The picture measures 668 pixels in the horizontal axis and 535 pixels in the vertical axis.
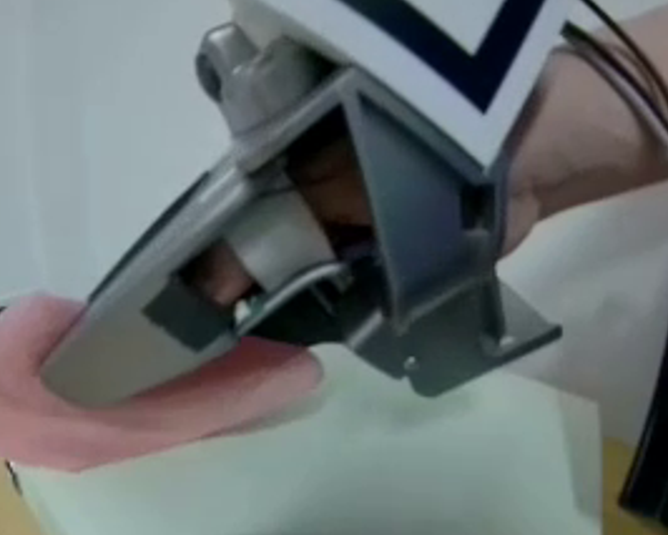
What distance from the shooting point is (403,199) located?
0.095m

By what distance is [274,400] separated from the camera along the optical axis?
0.467 feet

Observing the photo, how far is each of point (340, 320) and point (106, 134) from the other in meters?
0.635

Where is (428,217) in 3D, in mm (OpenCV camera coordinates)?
(24, -13, 99)

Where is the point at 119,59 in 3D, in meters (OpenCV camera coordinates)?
(-0.315, -0.347, 0.522)

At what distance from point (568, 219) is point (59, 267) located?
80.4 centimetres

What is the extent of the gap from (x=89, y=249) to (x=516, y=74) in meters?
0.794

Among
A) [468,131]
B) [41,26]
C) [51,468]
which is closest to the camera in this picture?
[468,131]

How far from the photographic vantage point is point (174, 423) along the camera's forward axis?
13.1 centimetres

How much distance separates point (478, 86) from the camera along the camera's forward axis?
0.088m

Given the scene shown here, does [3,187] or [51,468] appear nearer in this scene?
[51,468]

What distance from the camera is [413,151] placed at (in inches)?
3.57

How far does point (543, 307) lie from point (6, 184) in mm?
809

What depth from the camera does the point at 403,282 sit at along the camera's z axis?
104 mm

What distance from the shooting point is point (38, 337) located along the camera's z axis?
111 mm

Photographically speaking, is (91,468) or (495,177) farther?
(91,468)

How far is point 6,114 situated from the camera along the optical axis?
1.689ft

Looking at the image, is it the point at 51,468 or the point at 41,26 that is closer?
the point at 51,468

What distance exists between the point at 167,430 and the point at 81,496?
4.4 cm

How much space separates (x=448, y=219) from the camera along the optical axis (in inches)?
3.98

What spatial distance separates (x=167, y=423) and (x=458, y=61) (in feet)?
0.490

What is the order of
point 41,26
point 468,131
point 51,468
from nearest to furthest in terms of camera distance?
point 468,131 → point 51,468 → point 41,26

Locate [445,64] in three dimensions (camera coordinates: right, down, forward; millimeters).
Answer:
(25, -45, 84)
